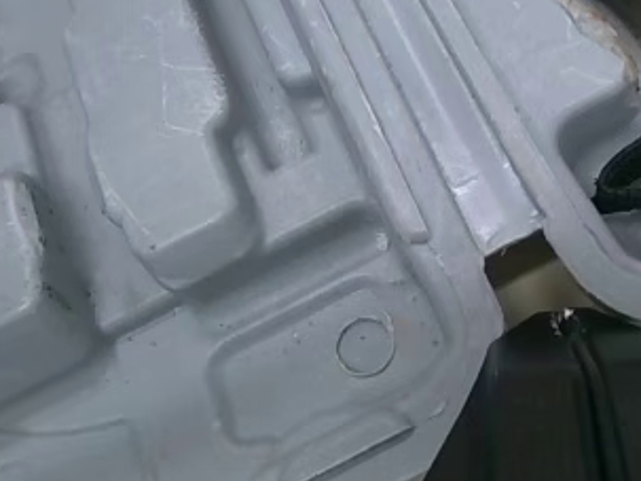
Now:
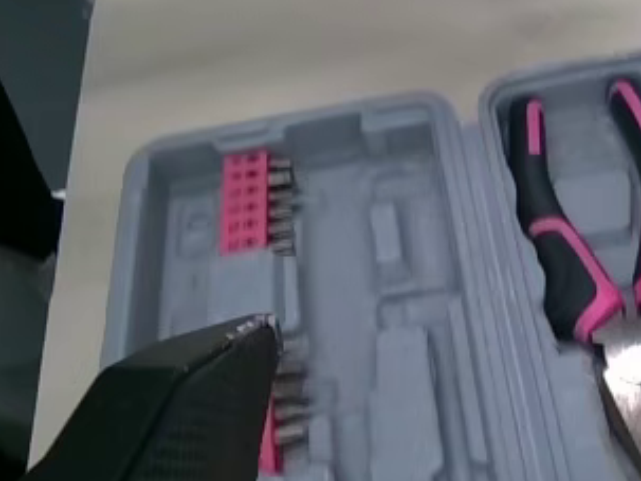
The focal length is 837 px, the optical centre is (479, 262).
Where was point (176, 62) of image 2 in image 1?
out of view
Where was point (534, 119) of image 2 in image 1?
out of view
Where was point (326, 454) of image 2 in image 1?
[18, 165]
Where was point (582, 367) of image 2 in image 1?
out of view
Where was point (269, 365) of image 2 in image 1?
on the gripper
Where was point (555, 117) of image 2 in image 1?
out of view
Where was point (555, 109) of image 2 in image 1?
out of view
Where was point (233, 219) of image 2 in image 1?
out of view
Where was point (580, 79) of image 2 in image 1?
out of view
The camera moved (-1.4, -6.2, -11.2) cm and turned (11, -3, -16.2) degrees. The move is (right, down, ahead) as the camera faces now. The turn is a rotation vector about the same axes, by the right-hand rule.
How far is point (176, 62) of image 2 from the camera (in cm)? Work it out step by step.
Match in image 1: out of view, so can't triangulate
Depth: about 36.7 cm
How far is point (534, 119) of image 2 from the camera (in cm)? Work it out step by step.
Match in image 1: out of view, so can't triangulate
Depth: about 29.1 cm
